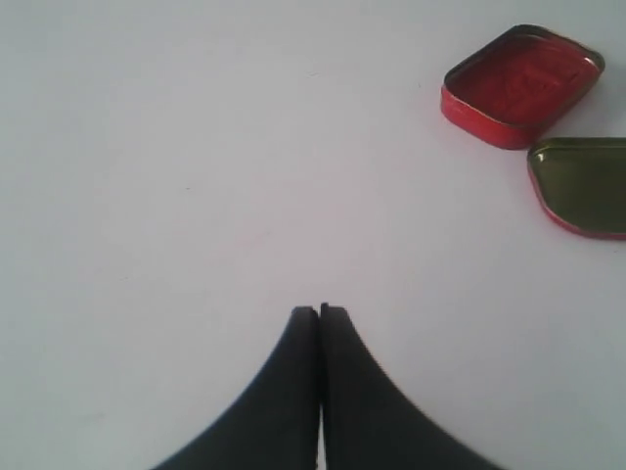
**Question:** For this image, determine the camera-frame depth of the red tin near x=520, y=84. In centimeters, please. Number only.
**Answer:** 36.2

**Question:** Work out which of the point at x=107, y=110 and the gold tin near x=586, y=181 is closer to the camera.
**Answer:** gold tin near x=586, y=181

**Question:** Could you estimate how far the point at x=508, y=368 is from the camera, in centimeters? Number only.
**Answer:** 24.0

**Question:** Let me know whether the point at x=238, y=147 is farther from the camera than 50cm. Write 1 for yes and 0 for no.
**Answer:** 0

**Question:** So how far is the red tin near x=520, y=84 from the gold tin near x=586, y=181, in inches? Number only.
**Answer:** 3.6

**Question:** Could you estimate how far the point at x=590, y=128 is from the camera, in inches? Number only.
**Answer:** 13.6

